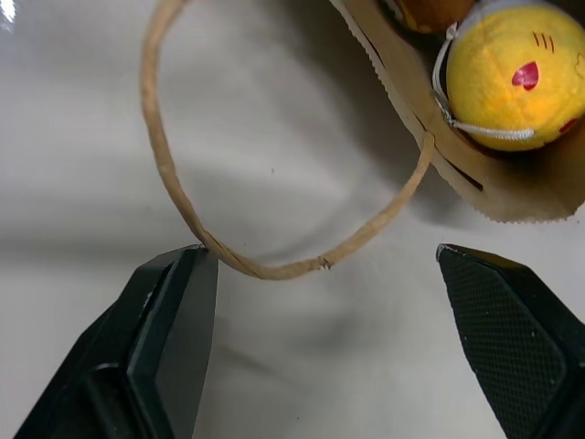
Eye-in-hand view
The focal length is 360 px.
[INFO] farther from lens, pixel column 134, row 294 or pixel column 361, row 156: pixel column 361, row 156
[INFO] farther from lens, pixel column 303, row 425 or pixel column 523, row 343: pixel column 303, row 425
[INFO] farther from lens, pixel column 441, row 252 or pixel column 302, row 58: pixel column 302, row 58
